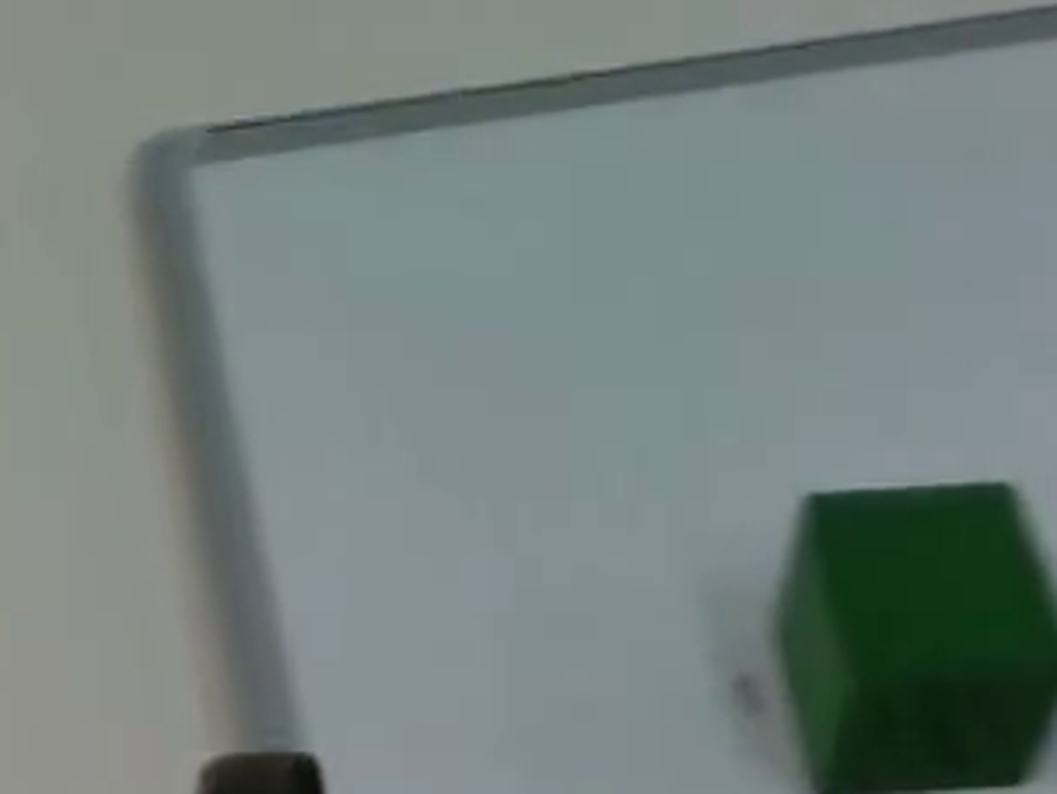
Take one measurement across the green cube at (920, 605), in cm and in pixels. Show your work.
True size ≈ 6.9 cm
Edge pixels: (913, 486), (932, 793)
Apparent size = sqrt((932 - 913)^2 + (793 - 486)^2) = 308 px
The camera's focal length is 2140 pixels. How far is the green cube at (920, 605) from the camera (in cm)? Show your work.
Depth = focal length * true size / apparent size = 2140 * 6.9 / 308 = 47.9 cm
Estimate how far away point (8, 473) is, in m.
0.56
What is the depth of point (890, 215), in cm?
62.8
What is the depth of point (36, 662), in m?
0.52
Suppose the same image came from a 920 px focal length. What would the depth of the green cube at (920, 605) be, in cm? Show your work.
Depth = focal length * true size / apparent size = 920 * 6.9 / 308 = 20.6 cm
